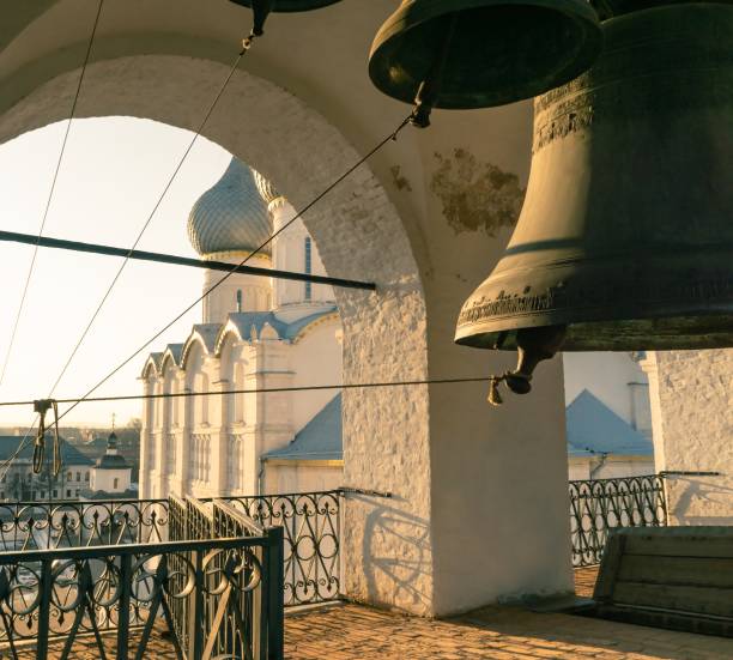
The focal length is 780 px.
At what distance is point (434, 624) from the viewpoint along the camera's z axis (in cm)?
520

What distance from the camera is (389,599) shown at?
5656mm

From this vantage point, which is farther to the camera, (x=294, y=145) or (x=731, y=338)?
(x=294, y=145)

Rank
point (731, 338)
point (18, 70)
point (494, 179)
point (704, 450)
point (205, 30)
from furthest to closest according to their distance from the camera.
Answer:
1. point (704, 450)
2. point (494, 179)
3. point (205, 30)
4. point (18, 70)
5. point (731, 338)

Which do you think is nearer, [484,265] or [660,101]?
[660,101]

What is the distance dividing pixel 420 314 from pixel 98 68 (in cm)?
267

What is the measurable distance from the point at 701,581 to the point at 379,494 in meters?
2.28

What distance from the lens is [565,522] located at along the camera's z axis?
602cm

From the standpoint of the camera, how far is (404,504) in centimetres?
566

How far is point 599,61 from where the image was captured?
2.66m

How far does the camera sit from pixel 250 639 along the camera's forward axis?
9.56 ft

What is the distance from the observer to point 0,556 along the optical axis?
2467mm

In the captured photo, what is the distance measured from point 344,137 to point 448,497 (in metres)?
2.69

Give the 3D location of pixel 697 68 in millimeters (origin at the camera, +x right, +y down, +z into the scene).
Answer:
(1080, -851, 2539)

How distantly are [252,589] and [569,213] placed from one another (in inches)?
68.3

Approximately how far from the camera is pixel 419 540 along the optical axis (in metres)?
5.50

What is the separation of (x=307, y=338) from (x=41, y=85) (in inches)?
677

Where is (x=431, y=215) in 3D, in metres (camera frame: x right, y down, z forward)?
(0.49, -0.86, 5.80)

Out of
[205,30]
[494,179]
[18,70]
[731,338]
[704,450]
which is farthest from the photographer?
[704,450]

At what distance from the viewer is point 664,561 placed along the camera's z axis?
484 centimetres

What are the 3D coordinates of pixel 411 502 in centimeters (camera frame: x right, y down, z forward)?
(32, 124, 561)

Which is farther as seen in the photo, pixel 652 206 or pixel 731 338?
pixel 731 338

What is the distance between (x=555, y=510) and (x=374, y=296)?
2161mm
